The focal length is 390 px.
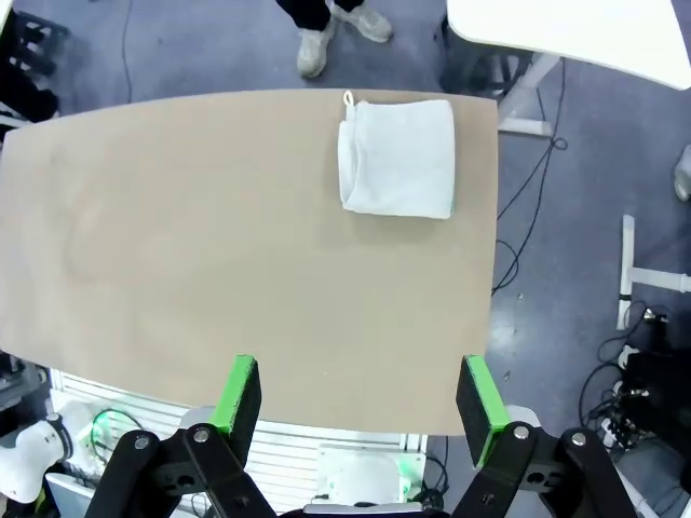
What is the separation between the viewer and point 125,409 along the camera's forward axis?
2.859ft

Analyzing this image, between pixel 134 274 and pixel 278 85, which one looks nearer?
pixel 134 274

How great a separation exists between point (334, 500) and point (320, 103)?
0.779 meters

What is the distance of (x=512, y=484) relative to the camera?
0.075 meters

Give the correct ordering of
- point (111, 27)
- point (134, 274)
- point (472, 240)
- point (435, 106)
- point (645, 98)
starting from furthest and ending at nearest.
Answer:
point (111, 27) → point (645, 98) → point (134, 274) → point (472, 240) → point (435, 106)

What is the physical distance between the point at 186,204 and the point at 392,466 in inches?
26.96

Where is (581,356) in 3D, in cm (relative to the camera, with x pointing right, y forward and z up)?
(102.8, 147.8, -39.4)

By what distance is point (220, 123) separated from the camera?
0.658m

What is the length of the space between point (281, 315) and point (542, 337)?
4.149ft

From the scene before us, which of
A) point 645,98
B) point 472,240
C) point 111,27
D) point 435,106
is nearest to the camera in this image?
point 435,106

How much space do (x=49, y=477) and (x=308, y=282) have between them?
1.125 m

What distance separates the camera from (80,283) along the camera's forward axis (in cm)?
70.7

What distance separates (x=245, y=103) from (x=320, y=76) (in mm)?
1000

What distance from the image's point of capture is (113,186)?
0.686 meters

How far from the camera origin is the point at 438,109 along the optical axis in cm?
56.6

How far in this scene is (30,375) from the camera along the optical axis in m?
1.549

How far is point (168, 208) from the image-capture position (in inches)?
26.60

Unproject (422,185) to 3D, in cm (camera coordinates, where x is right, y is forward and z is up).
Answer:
(11.3, 57.1, 12.3)

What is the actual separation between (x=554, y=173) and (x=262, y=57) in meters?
1.346

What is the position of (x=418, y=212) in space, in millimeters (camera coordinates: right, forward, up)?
(107, 581, 83)

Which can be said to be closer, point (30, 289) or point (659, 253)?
point (30, 289)

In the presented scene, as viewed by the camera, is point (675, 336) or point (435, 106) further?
point (675, 336)

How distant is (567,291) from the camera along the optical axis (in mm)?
1470
